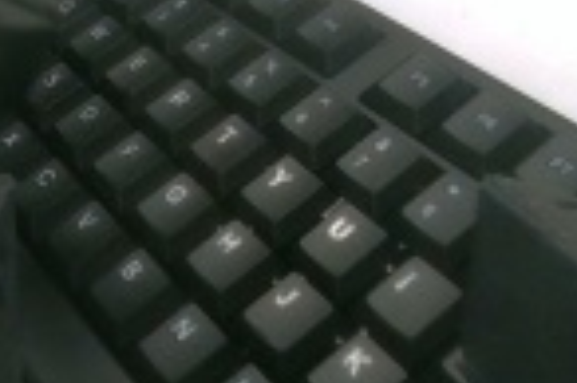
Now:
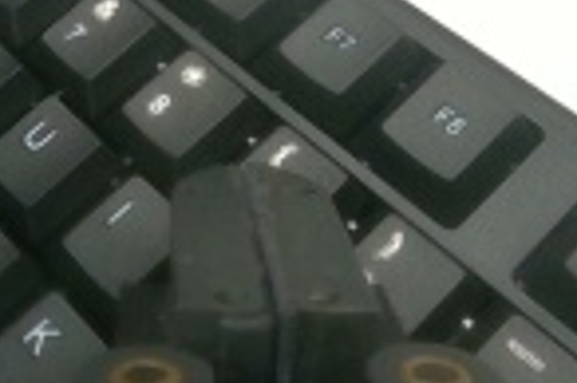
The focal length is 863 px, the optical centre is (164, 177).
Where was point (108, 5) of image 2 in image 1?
[384, 143]
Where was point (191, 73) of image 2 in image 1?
[451, 189]
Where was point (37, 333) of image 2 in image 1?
[352, 360]
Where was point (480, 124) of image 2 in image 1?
out of view
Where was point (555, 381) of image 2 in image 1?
out of view
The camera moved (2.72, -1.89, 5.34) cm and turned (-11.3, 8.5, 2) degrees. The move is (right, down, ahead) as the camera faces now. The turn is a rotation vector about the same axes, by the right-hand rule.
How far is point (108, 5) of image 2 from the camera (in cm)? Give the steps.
Same point in image 1: (384, 143)
Lens distortion: small
With the camera's turn undone = (384, 143) rotated by (11.3, -8.5, -2) degrees = (251, -34)
Parallax in x = 251 − 108 = 143 px
Pixels from centre = 251 − 164 = 87 px
Depth = (focal length × move right − pixels from centre × move ahead) / parallax = (863 × 2.72 − 87 × 5.34) / 143 = (2347.36 − 464.58) / 143 = 1882.78 / 143 = 13.2 cm
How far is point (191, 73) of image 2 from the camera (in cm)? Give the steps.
Same point in image 1: (451, 189)
Lens distortion: small
With the camera's turn undone = (451, 189) rotated by (11.3, -8.5, -2) degrees = (315, 12)
Parallax in x = 315 − 191 = 124 px
Pixels from centre = 315 − 164 = 151 px
Depth = (focal length × move right − pixels from centre × move ahead) / parallax = (863 × 2.72 − 151 × 5.34) / 124 = (2347.36 − 806.34) / 124 = 1541.02 / 124 = 12.4 cm
